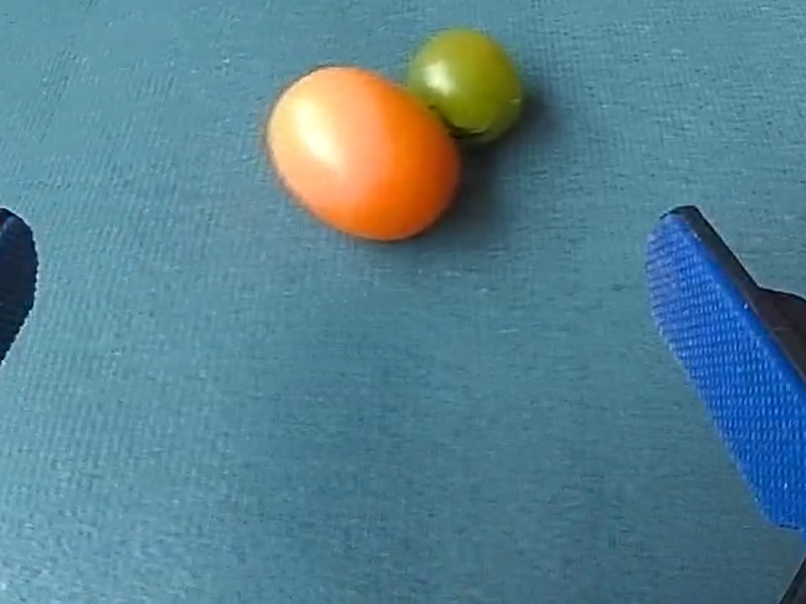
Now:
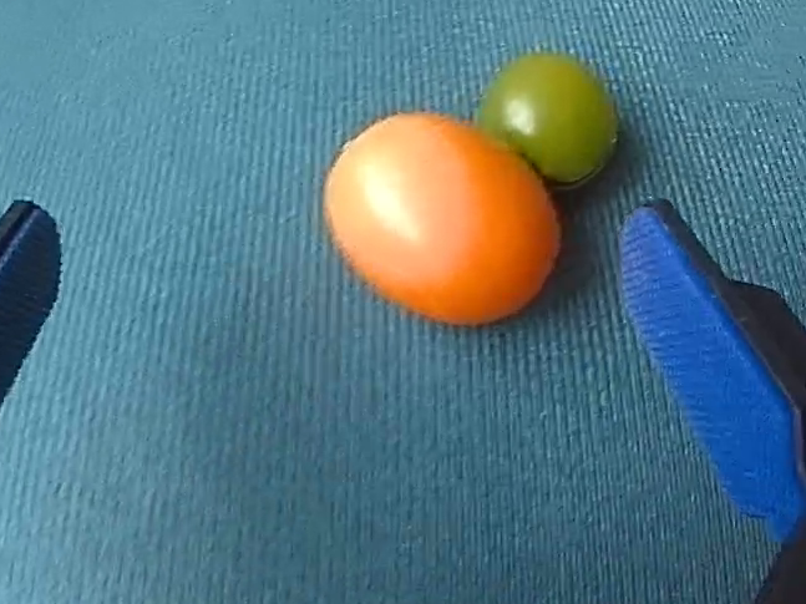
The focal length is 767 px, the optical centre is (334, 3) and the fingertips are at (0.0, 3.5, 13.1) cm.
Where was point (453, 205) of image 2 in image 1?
[363, 135]
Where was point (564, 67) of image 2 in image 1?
[479, 38]
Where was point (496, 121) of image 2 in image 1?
[418, 81]
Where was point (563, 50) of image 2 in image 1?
[495, 30]
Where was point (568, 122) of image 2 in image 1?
[476, 83]
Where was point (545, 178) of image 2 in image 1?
[452, 128]
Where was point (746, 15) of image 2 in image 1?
[676, 9]
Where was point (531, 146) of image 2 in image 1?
[444, 102]
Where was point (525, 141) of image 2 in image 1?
[440, 98]
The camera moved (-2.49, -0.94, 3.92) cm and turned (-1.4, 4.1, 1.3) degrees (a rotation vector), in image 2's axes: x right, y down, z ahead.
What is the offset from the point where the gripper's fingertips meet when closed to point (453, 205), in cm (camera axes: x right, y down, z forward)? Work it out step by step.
In image 1: (363, 135)
Lens distortion: small
With the camera's turn undone = (363, 135) rotated by (1.4, -4.1, -1.3) degrees = (311, 116)
Disparity in x = 311 − 453 = -142 px
Pixels from centre = 311 − 334 = -23 px
Depth = (focal length × move right − pixels from centre × move ahead) ÷ disparity = (767 × (-2.49) − (-23) × 3.92) ÷ (-142) = (-1909.83 − (-90.16)) ÷ (-142) = -1819.67 ÷ (-142) = 12.8 cm
Right of the camera = (x − centre x) × depth ÷ focal length = (453 − 334) × 12.8 ÷ 767 = 2.0 cm
Down from the camera = (y − centre y) × depth ÷ focal length = (205 − 3) × 12.8 ÷ 767 = 3.4 cm
Offset = (right, down, depth) − fingertips = (2.0, 3.4, 12.8) − (0.0, 3.5, 13.1) = (2.0, -0.1, -0.3) cm
Between the fingers? maybe
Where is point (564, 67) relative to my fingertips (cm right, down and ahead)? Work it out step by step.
In image 1: (479, 38)
Lens distortion: small
With the camera's turn undone = (479, 38) rotated by (1.4, -4.1, -1.3) degrees = (423, 16)
Disparity in x = 423 − 564 = -141 px
Pixels from centre = 423 − 334 = 89 px
Depth = (focal length × move right − pixels from centre × move ahead) ÷ disparity = (767 × (-2.49) − 89 × 3.92) ÷ (-141) = (-1909.83 − 348.88) ÷ (-141) = -2258.71 ÷ (-141) = 16.0 cm
Right of the camera ≈ 5.0 cm
Down from the camera ≈ 1.4 cm
Offset = (right, down, depth) − fingertips = (5.0, 1.4, 16.0) − (0.0, 3.5, 13.1) = (5.0, -2.1, 2.9) cm
Between the fingers? no
